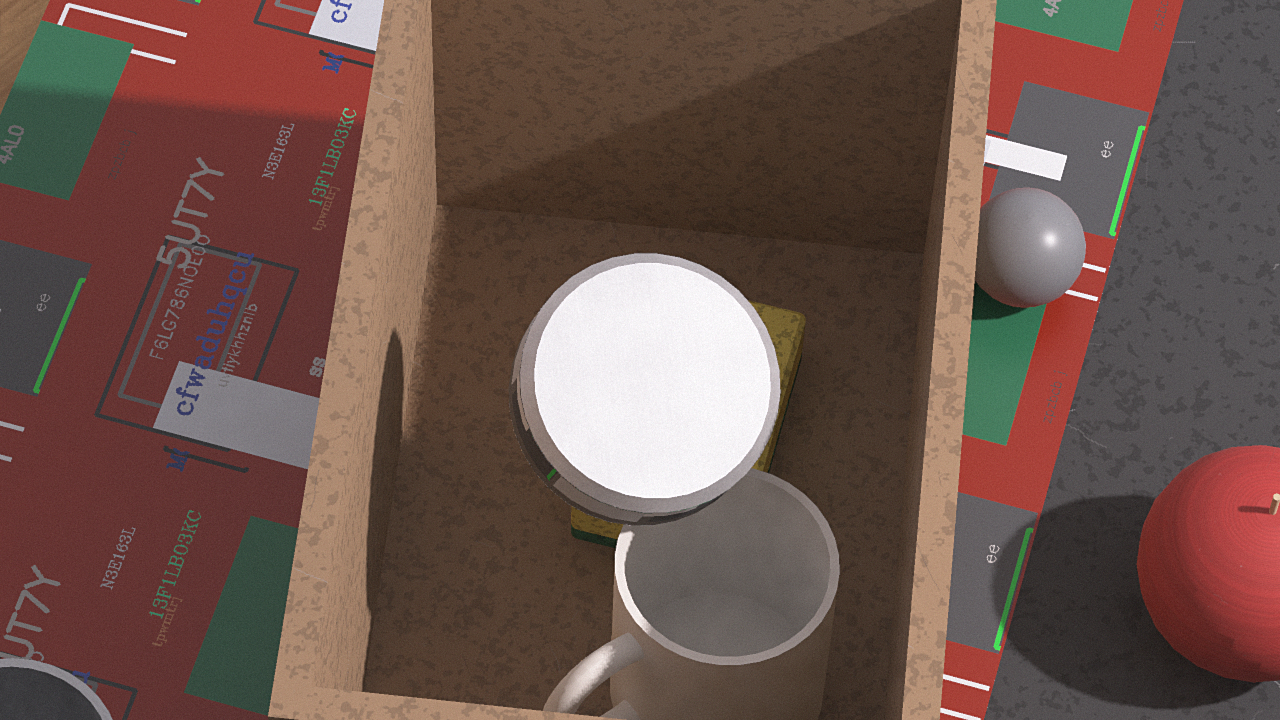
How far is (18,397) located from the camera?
1.600 metres

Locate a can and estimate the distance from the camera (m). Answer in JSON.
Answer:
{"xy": [644, 389], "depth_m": 1.449}

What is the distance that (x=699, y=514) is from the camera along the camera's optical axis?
1.508m

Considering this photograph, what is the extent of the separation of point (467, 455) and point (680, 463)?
16.0cm

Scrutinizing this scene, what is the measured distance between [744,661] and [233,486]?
22.7 cm

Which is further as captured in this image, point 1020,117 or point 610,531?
point 1020,117

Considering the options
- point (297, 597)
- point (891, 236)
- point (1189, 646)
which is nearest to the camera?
point (297, 597)

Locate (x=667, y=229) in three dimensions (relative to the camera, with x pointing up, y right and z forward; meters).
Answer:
(0.047, 0.010, 1.637)

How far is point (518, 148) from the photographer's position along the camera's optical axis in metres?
1.602

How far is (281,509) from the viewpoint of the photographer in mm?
1580

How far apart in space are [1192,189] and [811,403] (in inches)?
6.70

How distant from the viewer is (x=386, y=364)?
150.1 cm

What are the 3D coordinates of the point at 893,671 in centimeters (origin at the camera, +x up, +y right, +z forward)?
(-10.2, 8.3, 148.6)

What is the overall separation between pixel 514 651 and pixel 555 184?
178 mm

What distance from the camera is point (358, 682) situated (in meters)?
1.519

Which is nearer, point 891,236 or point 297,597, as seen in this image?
point 297,597

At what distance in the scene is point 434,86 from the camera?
1.573 meters

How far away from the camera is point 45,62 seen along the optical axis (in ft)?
5.483
